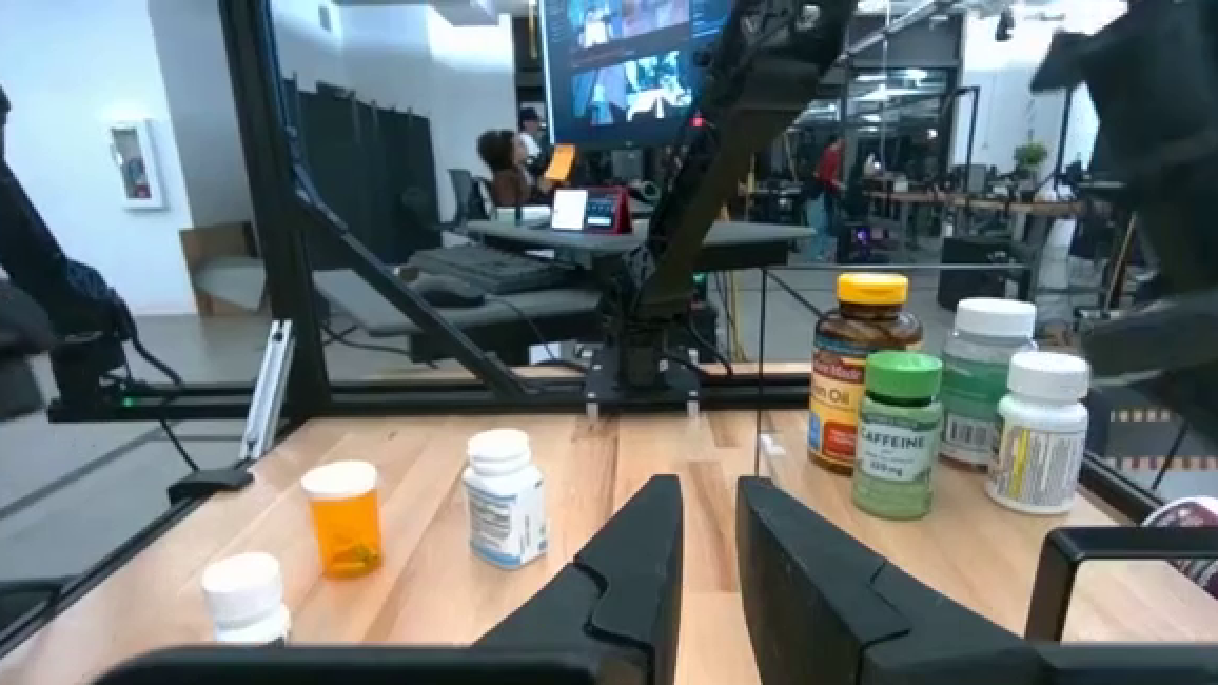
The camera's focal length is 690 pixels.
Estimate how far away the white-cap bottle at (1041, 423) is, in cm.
42.3
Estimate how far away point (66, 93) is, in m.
4.081
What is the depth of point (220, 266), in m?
4.494
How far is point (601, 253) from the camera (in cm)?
104.1
